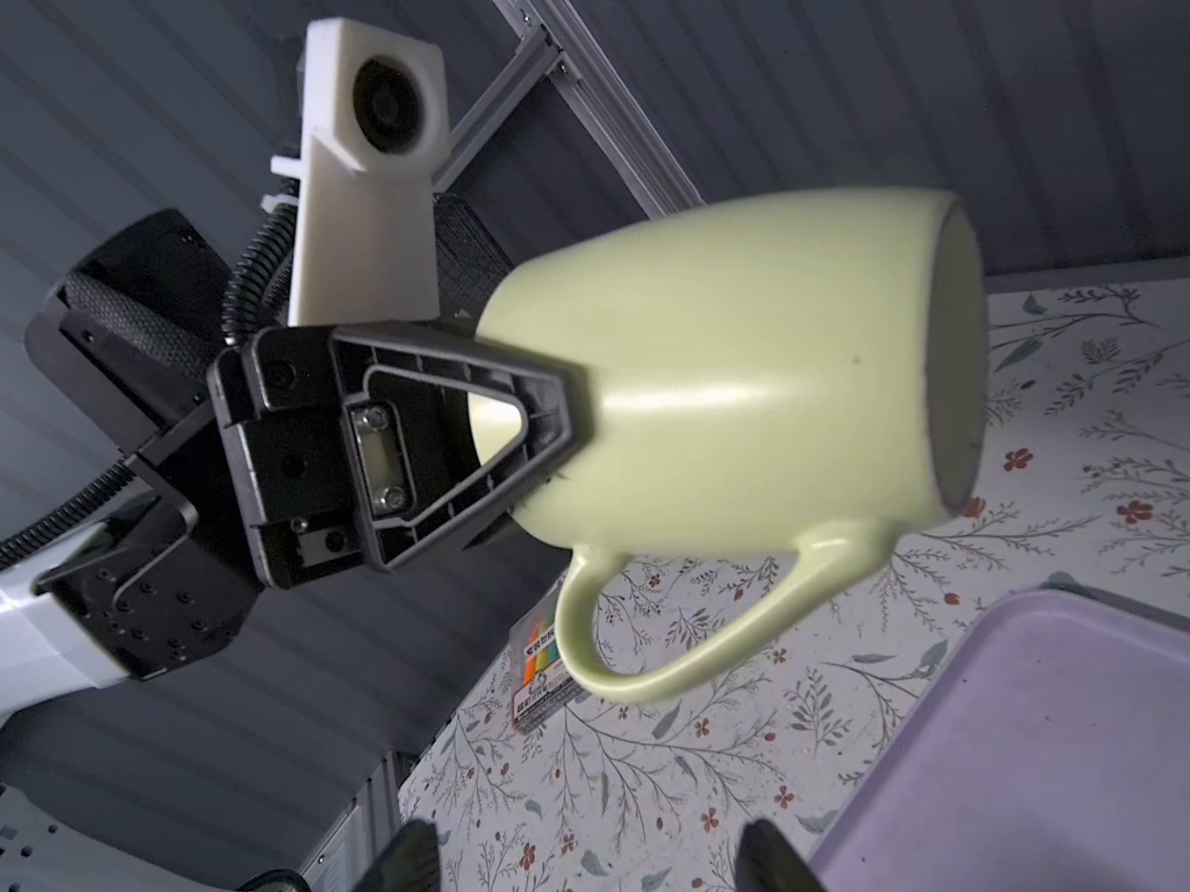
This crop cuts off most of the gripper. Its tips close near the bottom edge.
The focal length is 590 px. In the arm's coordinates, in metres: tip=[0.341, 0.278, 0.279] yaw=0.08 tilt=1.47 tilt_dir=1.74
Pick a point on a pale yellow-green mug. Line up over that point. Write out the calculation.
Pale yellow-green mug: pixel (762, 382)
Where the gripper would land: below the image
Error right in the image ≈ 0.059 m
Error up in the image ≈ 0.050 m
Image right, in the arm's axes = (cos(yaw), sin(yaw)) = (cos(0.08), sin(0.08)) = (0.997, 0.080)
Image up, in the arm's axes = (-sin(yaw), cos(yaw)) = (-0.080, 0.997)
Move = error right × image right + error up × image up = 0.059 × (0.997, 0.080) + 0.050 × (-0.080, 0.997) = (0.055, 0.055) m
Target = tip + move = (0.341, 0.278) + (0.055, 0.055) = (0.396, 0.333) m
Length of the move = √(0.055² + 0.055²) = 0.078 m
Lined up to begin with (within 0.02 m)? 0.078 ≥ 0.02, so no
